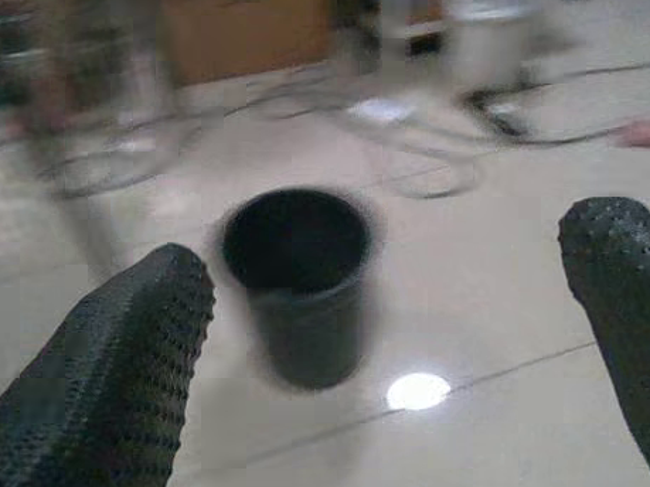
* **the spot at (x=251, y=242) depth:** 94.4 cm
* **3D distance between the spot at (x=438, y=162) and the spot at (x=360, y=242):** 52.4 cm
* **the spot at (x=119, y=370) ↔ the spot at (x=551, y=368) distance:** 96.3 cm
* **the spot at (x=119, y=370) or the spot at (x=341, y=439) in front:** the spot at (x=119, y=370)
* **depth to the spot at (x=438, y=162):** 134.0 cm
* **range to the spot at (x=360, y=242):** 90.0 cm
* **Distance (the spot at (x=251, y=242), the spot at (x=601, y=300)):** 87.4 cm
